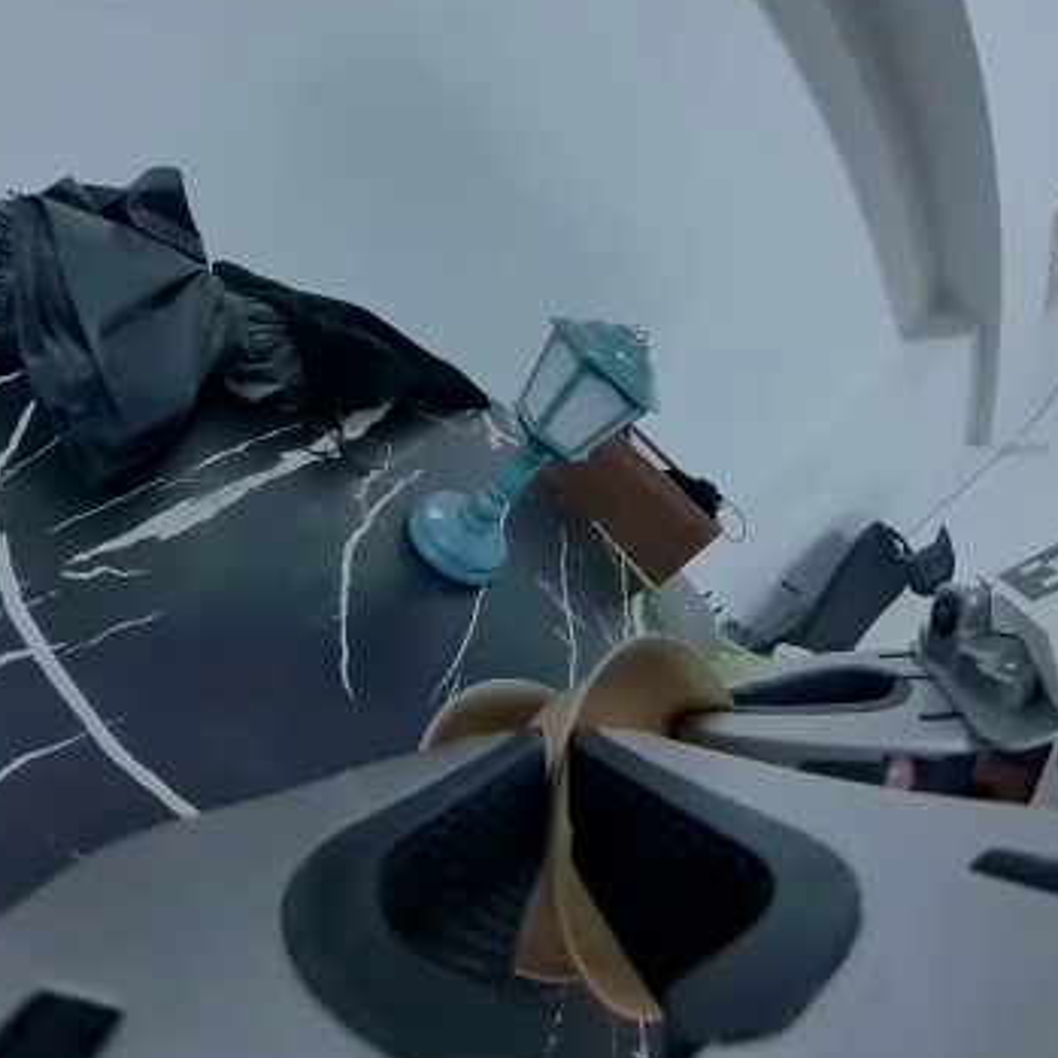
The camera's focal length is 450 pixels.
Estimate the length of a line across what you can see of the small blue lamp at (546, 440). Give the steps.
True span ~ 18.4 cm
Opposite edges: (449, 574), (630, 328)
Span in pixels = sqrt((630 - 449)**2 + (574 - 328)**2) = 305 px
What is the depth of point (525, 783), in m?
0.094
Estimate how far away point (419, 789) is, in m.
0.075
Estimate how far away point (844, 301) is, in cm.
71.8
